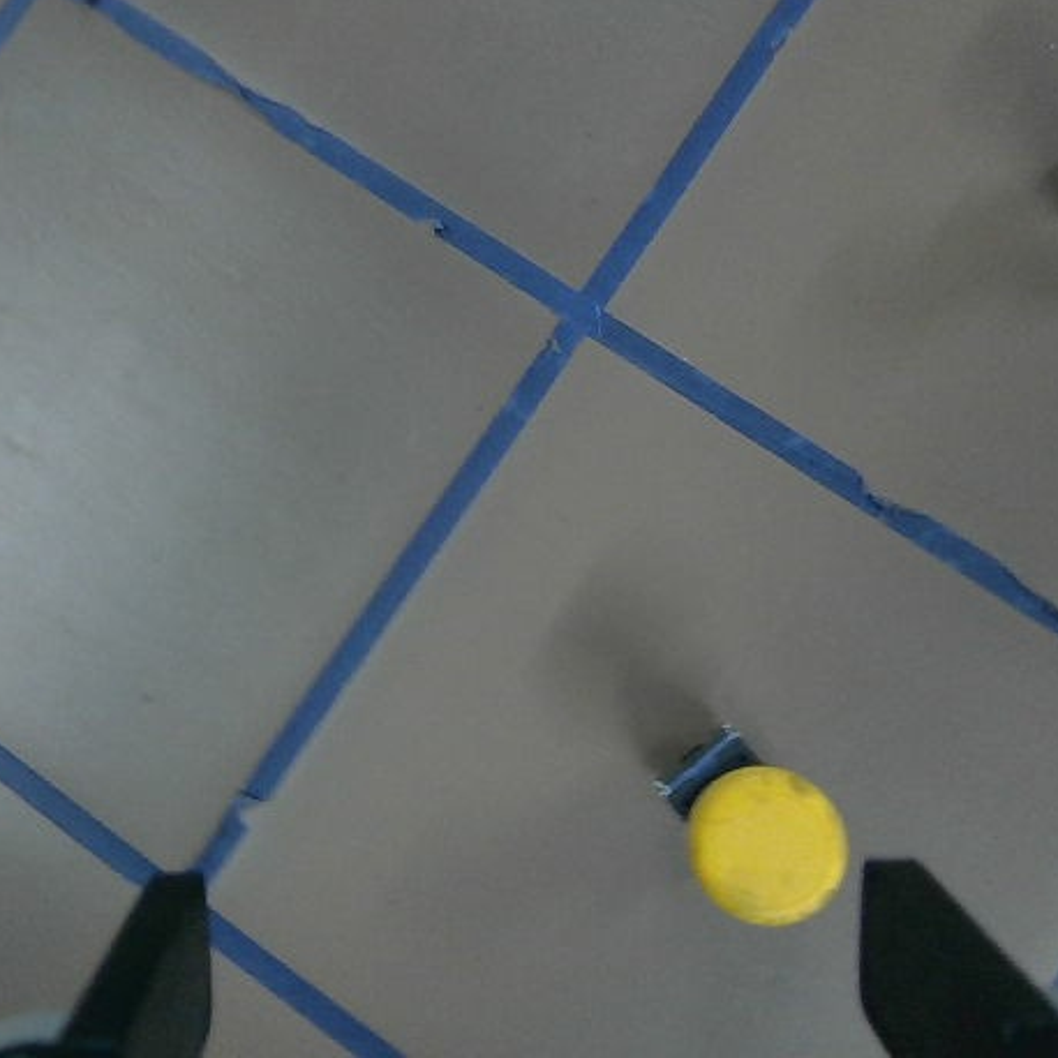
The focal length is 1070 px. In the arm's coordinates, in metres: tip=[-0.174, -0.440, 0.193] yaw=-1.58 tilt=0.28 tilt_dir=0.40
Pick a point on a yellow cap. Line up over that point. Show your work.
Yellow cap: pixel (770, 844)
Going straight down, the gripper lands at: (556, 762)
Error right in the picture ≈ 0.057 m
Error up in the picture ≈ -0.014 m
Picture right, in the arm's axes = (cos(yaw), sin(yaw)) = (cos(-1.58), sin(-1.58)) = (-0.009, -1.000)
Picture up, in the arm's axes = (-sin(yaw), cos(yaw)) = (1.000, -0.009)
Move = error right · picture right + error up · picture up = 0.057 · (-0.009, -1.000) + (-0.014) · (1.000, -0.009) = (-0.015, -0.057) m
New position = tip + move = (-0.174, -0.440) + (-0.015, -0.057) = (-0.189, -0.497) m
Length of the move = √((-0.015)² + (-0.057)²) = 0.059 m
Lined up to begin with (within 0.02 m)? 0.059 ≥ 0.02, so no
